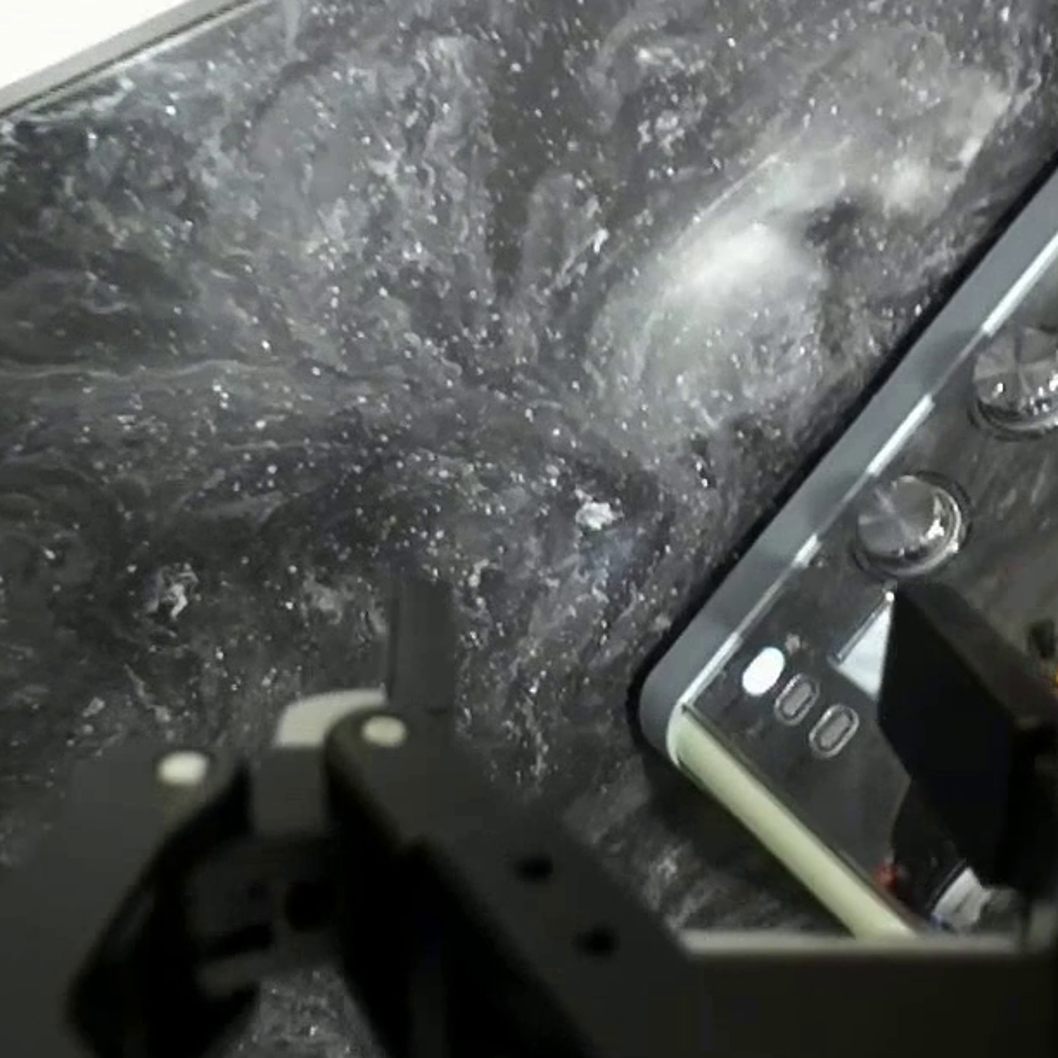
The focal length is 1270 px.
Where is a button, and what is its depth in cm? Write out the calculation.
Pixel: (906, 509)
Edges: (856, 526), (963, 526)
Apparent size = 963 − 856 = 107 px
Physical size ≈ 3.1 cm
Distance from the camera = focal length × physical size ÷ apparent size = 1270 × 3.1 ÷ 107 = 36.8 cm
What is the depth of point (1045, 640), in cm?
35.6
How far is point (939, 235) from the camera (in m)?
0.417
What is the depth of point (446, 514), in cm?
38.6
